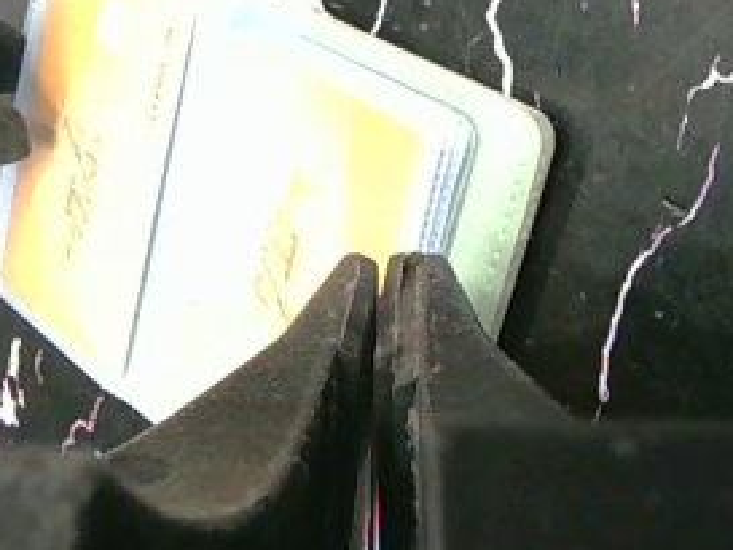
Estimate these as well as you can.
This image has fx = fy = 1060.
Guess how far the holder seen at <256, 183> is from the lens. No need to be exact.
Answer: 203 millimetres
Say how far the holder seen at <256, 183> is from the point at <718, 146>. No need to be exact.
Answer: 91 millimetres
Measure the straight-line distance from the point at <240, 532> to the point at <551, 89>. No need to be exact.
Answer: 129 millimetres
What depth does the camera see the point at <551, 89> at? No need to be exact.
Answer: 164 millimetres
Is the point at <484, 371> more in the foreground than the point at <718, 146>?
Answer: yes
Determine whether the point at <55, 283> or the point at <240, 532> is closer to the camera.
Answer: the point at <240, 532>
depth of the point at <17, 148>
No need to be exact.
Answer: 240 millimetres
